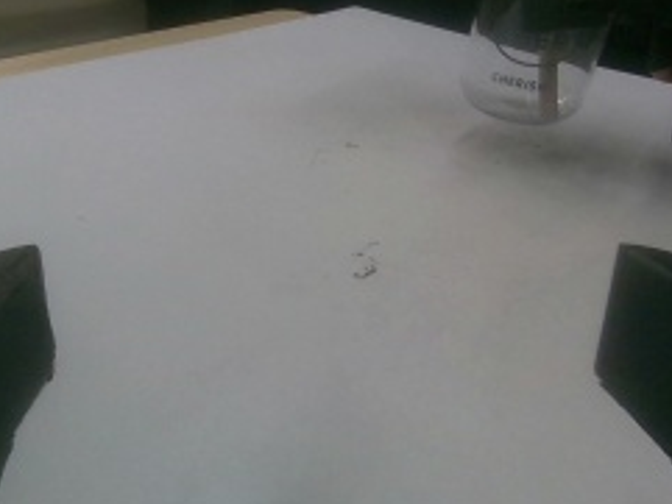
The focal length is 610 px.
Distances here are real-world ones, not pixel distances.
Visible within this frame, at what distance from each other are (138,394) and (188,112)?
0.243 m

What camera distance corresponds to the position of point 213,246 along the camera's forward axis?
265 mm

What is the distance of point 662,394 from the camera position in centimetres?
8.3

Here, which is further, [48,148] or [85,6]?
[85,6]

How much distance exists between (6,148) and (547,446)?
0.979 ft

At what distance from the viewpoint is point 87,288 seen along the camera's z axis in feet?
0.753

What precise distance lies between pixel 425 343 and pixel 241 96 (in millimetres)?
261

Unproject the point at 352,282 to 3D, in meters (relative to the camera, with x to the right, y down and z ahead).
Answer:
(0.006, 0.013, 0.257)

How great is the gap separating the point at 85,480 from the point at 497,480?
11.9cm

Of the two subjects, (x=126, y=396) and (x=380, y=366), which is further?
(x=380, y=366)

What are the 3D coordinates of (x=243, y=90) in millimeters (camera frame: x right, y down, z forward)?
(-67, -117, 431)

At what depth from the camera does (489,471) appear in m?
0.188

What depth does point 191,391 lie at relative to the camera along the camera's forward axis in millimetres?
195

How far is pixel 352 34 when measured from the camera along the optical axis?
1.955ft

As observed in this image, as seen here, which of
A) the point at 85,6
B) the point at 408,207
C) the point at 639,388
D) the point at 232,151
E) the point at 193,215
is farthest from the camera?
the point at 85,6

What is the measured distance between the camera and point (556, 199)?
34.6 centimetres

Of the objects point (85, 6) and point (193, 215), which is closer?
point (193, 215)

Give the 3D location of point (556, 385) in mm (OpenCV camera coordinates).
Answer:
(76, 46, 223)

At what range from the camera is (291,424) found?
19.0 cm

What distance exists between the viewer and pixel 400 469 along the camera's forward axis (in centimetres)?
18.3

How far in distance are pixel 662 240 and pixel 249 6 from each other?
4.006ft

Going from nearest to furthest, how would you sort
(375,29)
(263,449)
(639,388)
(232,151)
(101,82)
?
(639,388) < (263,449) < (232,151) < (101,82) < (375,29)

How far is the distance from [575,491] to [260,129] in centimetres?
26.8
